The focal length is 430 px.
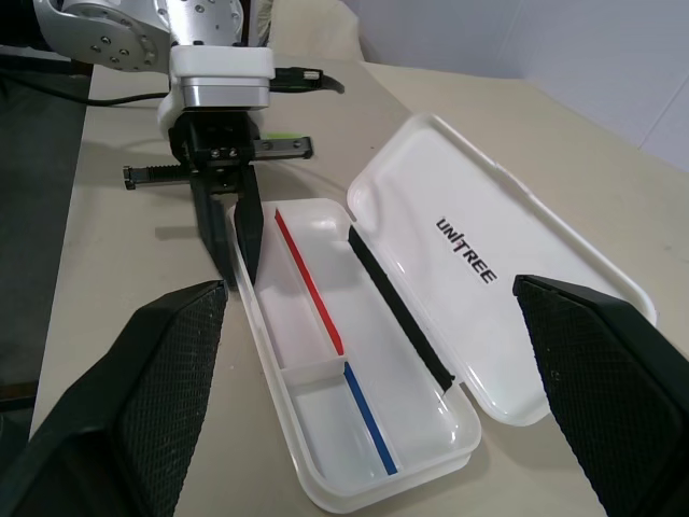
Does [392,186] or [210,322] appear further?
[392,186]

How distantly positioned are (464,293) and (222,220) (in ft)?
0.493

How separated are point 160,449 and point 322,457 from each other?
146mm

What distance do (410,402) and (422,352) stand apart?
0.098 ft

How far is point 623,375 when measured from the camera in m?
0.064

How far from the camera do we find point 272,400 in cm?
20.9

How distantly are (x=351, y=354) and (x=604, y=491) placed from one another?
174mm

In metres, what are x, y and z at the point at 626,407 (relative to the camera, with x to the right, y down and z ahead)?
(0.043, 0.023, 0.064)

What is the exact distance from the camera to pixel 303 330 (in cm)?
24.6

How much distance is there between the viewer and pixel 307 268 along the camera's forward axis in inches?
10.97

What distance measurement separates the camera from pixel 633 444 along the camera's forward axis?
0.062 metres

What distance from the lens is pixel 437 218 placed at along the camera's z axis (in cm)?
26.0

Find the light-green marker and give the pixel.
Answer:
(282, 136)

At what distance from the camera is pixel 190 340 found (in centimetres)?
7.8

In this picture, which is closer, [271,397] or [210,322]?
[210,322]

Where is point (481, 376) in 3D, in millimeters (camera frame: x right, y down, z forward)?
(73, 61, 218)

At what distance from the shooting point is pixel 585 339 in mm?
74

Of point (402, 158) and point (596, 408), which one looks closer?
point (596, 408)
